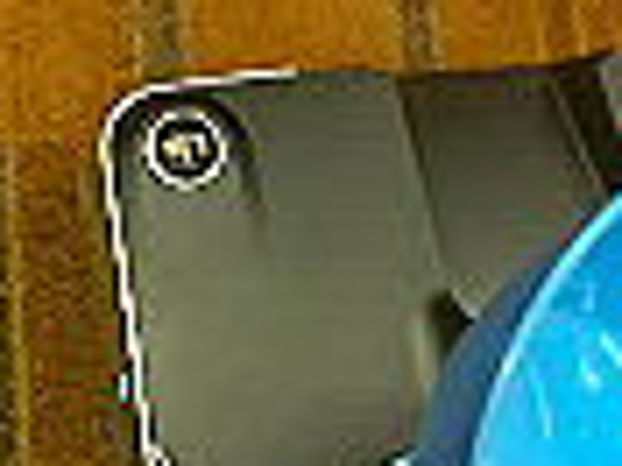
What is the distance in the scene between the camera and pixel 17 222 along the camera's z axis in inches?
28.08

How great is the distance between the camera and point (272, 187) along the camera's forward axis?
0.46m

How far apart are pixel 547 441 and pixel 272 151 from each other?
329 millimetres

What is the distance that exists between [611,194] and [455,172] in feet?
0.47

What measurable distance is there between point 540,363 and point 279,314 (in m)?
0.28

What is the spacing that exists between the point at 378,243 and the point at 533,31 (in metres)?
0.60

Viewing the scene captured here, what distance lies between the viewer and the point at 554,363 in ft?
0.57

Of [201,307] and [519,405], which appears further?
[201,307]

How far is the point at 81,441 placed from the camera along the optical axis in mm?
685

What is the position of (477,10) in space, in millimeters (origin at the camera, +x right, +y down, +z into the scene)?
(228, -306, 899)

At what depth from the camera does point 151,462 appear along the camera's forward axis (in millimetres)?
393

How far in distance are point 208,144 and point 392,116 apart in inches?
5.67

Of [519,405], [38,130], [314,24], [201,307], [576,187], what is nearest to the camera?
[519,405]

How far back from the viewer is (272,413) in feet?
1.37

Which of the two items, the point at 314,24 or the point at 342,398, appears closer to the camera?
the point at 342,398

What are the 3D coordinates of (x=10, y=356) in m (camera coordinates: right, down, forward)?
(-0.327, 0.135, 0.688)

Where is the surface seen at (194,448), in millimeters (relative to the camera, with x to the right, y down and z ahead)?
(-74, 137, 401)

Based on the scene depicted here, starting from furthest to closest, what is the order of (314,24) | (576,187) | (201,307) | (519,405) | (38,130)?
(314,24), (38,130), (576,187), (201,307), (519,405)

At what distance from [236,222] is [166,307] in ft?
0.25

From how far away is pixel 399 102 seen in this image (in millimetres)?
501

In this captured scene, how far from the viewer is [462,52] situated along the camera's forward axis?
34.80 inches

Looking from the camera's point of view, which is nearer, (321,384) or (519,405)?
(519,405)

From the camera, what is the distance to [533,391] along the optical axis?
0.560ft
